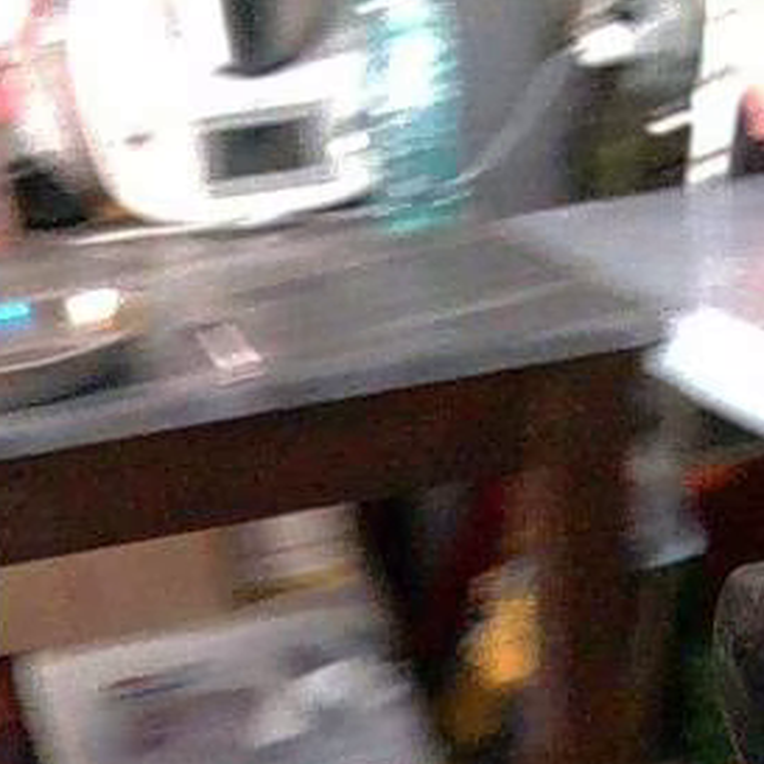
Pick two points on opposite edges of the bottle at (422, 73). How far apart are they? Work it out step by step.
Real size ≈ 6.9 cm
Endpoints: (366, 78), (456, 71)
Apparent size = sqrt((456 - 366)^2 + (78 - 71)^2) = 90 px
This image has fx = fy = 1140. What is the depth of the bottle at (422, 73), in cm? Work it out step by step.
Depth = focal length * real size / apparent size = 1140 * 6.9 / 90 = 87.4 cm
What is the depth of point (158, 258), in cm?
92.1
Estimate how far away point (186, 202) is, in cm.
95.9
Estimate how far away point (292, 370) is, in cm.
62.8
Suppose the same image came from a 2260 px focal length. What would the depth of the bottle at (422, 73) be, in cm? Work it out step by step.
Depth = focal length * real size / apparent size = 2260 * 6.9 / 90 = 173.3 cm
